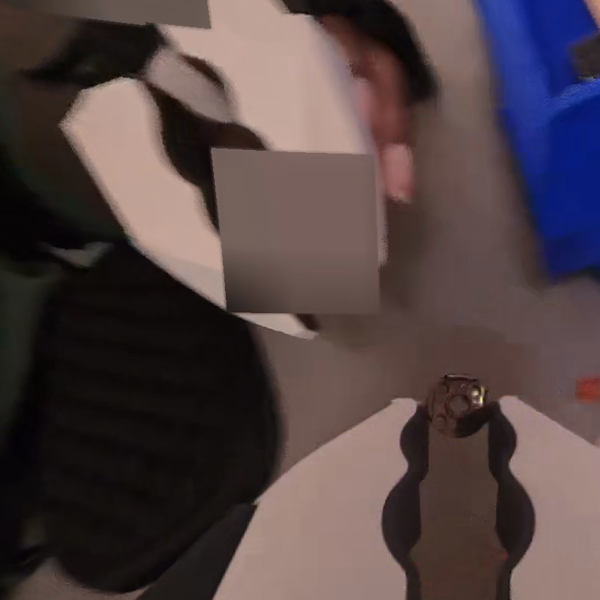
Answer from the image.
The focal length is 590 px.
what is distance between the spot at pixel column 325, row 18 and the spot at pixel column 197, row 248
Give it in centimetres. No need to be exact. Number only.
11
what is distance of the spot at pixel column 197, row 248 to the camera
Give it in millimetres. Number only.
165
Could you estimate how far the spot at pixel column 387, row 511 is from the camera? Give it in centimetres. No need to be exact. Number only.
9
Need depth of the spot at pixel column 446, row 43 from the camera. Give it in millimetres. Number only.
325
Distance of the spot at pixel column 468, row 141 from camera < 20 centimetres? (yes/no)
no
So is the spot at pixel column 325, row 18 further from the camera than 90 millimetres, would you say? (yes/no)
yes
